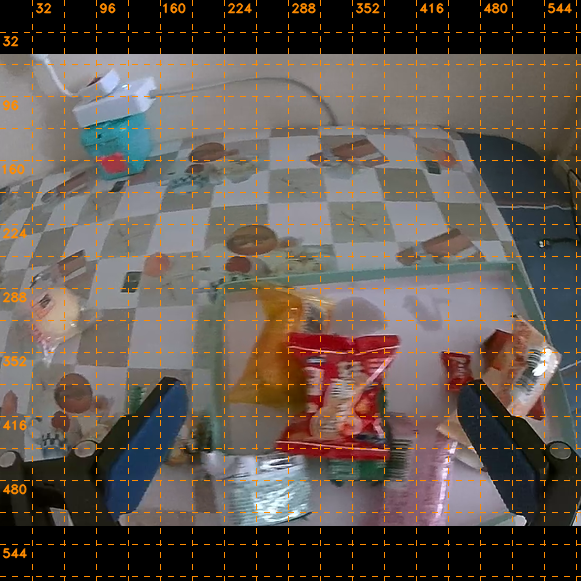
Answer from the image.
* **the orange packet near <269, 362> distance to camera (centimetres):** 22
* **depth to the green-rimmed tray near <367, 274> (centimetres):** 28
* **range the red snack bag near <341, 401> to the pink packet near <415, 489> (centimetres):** 8
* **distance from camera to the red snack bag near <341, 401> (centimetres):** 18
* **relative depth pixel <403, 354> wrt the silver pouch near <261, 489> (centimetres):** 8
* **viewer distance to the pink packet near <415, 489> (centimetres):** 17
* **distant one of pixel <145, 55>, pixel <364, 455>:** pixel <145, 55>
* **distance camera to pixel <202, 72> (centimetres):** 35
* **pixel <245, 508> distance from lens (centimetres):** 17
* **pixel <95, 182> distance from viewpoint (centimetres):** 40
